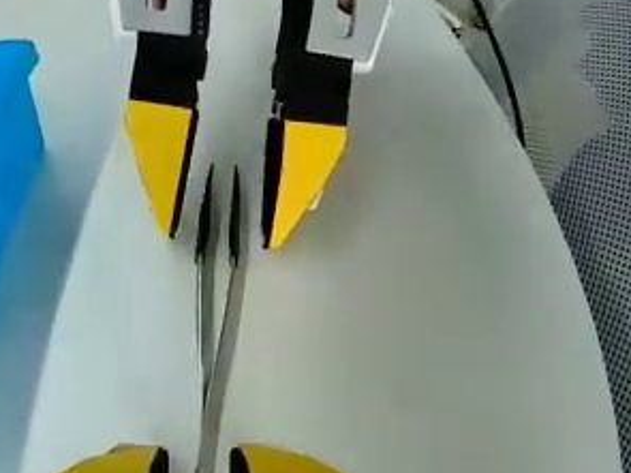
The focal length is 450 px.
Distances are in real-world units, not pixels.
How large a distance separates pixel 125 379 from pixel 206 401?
0.03m

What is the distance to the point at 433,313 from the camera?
0.17m

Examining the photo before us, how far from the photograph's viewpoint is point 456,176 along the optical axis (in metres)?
0.22

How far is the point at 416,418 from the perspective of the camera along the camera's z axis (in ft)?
0.46

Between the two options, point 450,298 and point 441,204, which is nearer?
point 450,298

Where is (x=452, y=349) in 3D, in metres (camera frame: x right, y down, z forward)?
(0.052, 0.040, 0.159)

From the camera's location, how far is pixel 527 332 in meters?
0.17

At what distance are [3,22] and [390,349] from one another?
0.32m

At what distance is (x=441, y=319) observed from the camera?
0.17 meters

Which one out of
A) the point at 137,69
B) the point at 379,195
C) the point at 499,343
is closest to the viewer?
the point at 137,69

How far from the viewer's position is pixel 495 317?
0.17 meters

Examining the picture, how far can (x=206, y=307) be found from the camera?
0.15m

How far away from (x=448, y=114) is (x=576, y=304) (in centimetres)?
12.6

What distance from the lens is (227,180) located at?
0.18 meters

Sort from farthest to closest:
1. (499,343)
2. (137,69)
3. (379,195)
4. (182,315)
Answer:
(379,195)
(499,343)
(182,315)
(137,69)

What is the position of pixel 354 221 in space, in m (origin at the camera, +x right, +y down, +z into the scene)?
(0.016, -0.006, 0.184)

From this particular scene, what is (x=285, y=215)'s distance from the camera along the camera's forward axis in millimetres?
147

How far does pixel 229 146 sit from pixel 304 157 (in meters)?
0.07

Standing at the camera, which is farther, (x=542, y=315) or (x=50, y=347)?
(x=542, y=315)

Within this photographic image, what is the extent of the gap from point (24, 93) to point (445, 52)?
27.5cm

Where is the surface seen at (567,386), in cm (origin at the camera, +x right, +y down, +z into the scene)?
(11.0, 5.9, 16.1)

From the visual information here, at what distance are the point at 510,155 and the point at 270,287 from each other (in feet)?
0.55
